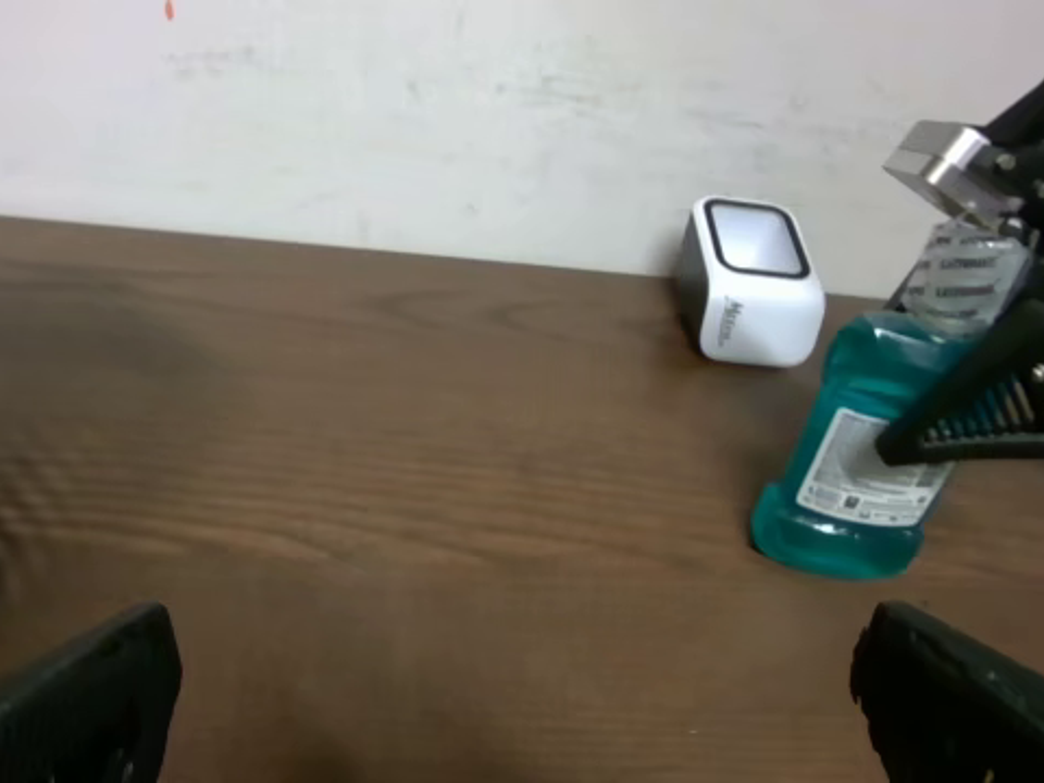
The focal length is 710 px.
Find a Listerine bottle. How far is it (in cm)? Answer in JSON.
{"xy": [847, 507], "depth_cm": 32.4}
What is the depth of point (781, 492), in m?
0.345
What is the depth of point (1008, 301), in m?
0.271
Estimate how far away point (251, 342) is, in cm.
45.7
